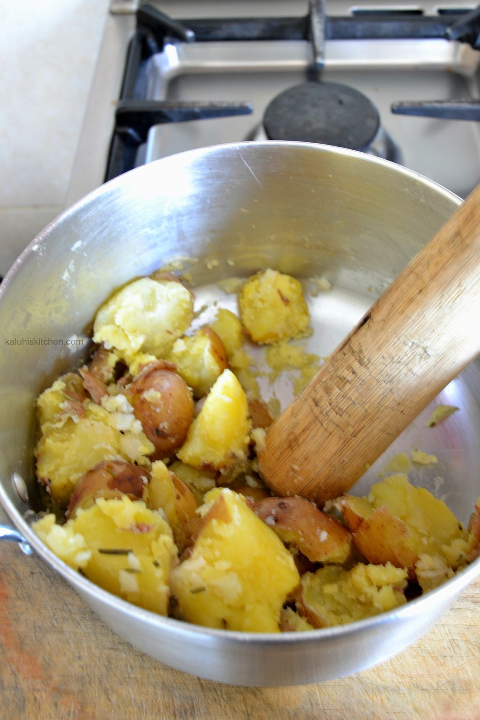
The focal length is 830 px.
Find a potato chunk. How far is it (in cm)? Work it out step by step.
Pixel: (234, 570)
Edge pixels: (231, 491), (237, 629)
Size in pixels = sqrt((237 - 231)**2 + (629 - 491)**2) = 138 px
Real size ~ 5.6 cm
Distance from the camera = focal length * real size / size in pixels = 830 * 5.6 / 138 = 33.7 cm
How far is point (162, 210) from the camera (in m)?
0.456
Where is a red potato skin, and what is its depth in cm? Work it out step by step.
Pixel: (306, 528)
Edge pixels: (260, 501), (350, 554)
Size in pixels = sqrt((350 - 260)**2 + (554 - 501)**2) = 104 px
Real size ~ 4.6 cm
Distance from the camera = focal length * real size / size in pixels = 830 * 4.6 / 104 = 36.7 cm
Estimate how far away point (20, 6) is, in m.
0.692
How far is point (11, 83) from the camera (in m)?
0.702
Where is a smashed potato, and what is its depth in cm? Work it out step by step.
Pixel: (116, 549)
Edge pixels: (46, 515), (168, 576)
Size in pixels = sqrt((168 - 46)**2 + (576 - 515)**2) = 136 px
Real size ~ 5.4 cm
Distance from the camera = focal length * real size / size in pixels = 830 * 5.4 / 136 = 33.0 cm
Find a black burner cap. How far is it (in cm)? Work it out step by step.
Pixel: (322, 115)
Edge pixels: (265, 111), (378, 119)
Size in pixels = sqrt((378 - 265)**2 + (119 - 111)**2) = 113 px
Real size ~ 7.1 cm
Distance from the camera = focal length * real size / size in pixels = 830 * 7.1 / 113 = 52.2 cm
